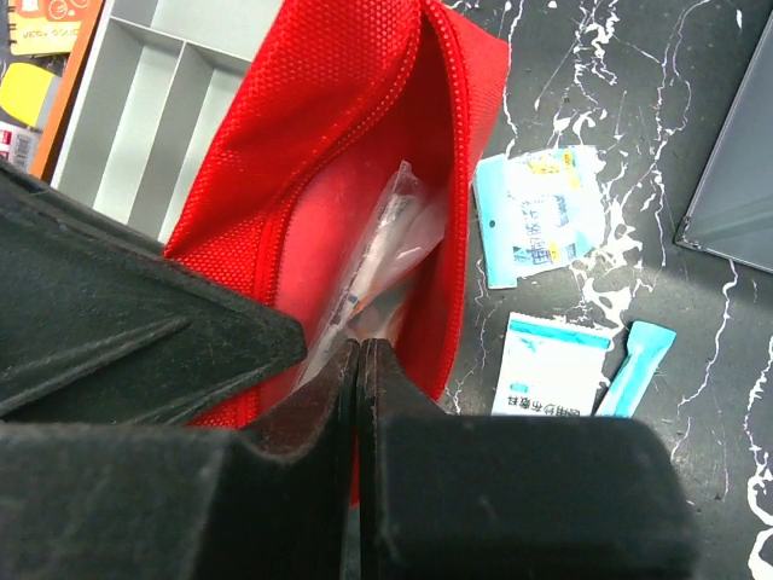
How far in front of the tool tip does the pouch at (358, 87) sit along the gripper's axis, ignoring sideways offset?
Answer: 1.5 centimeters in the pointing direction.
